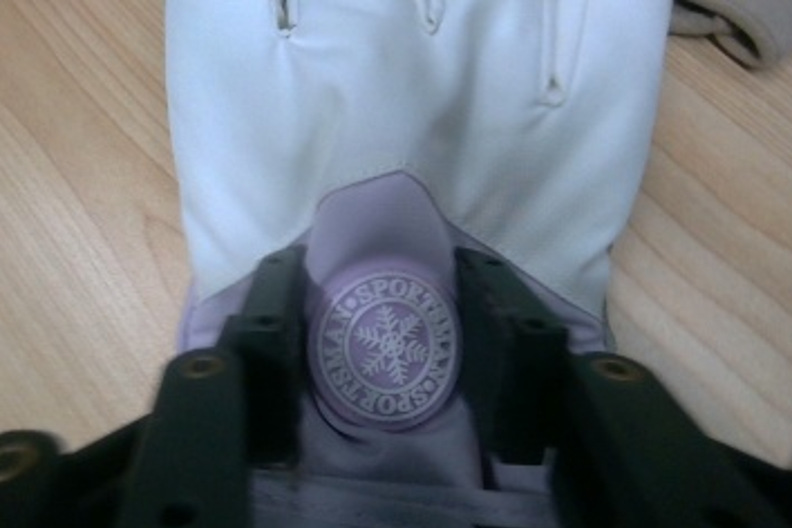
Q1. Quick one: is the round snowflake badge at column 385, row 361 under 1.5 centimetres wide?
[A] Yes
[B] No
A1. B

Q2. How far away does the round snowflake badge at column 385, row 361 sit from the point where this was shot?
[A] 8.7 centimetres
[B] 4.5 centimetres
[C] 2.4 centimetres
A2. A

